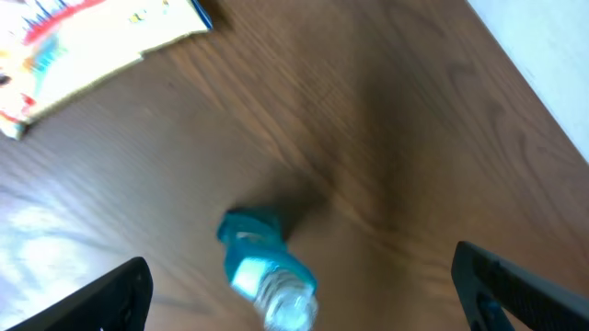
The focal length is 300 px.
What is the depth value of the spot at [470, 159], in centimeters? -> 43.9
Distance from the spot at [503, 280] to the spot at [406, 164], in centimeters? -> 35.2
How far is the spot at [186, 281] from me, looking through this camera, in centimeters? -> 32.6
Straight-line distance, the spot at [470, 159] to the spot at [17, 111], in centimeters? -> 53.5
